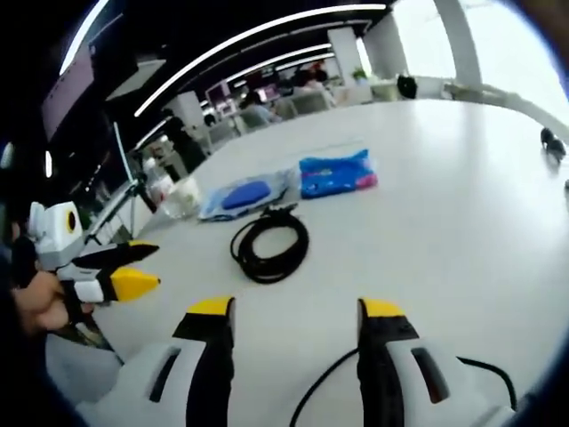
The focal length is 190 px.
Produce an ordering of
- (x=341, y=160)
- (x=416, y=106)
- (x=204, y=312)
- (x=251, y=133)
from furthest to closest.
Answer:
(x=251, y=133) > (x=416, y=106) > (x=341, y=160) > (x=204, y=312)

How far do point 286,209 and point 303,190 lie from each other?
51 mm

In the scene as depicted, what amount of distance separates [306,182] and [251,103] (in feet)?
7.613

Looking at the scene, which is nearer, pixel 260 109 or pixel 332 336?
pixel 332 336

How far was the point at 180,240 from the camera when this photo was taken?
34.5cm

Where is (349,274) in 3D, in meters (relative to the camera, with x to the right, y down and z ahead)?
(0.058, 0.059, 0.181)

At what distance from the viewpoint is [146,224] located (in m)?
0.521

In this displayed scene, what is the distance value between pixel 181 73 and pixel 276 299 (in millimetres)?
5243

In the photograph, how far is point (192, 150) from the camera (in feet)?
9.883

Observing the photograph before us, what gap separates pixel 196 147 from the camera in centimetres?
299.8

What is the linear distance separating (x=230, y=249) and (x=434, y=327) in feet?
0.847

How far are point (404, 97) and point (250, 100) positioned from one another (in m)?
1.969

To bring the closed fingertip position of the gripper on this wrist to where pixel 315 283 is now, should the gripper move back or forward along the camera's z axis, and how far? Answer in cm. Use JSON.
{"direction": "forward", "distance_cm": 5.9}

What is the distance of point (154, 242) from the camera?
1.277ft

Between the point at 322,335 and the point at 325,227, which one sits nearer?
the point at 322,335

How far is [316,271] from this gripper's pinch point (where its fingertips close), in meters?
0.071

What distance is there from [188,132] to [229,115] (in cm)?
87.2

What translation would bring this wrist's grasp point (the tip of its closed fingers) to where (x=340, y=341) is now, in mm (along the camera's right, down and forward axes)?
(29, 51, 4)

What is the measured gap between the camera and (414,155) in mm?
313

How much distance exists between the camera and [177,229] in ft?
1.275

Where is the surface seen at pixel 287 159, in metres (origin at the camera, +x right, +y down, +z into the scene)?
(-0.016, -0.149, 0.478)

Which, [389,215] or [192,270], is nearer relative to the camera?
[389,215]

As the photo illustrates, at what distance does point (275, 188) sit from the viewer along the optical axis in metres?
0.355

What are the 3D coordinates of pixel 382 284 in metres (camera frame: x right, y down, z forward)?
(0.086, 0.065, 0.159)

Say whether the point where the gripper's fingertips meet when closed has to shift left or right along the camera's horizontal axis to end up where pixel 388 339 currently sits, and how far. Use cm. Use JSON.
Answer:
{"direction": "right", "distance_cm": 2.8}

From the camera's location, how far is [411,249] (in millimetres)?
174

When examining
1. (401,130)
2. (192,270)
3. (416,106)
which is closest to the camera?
(192,270)
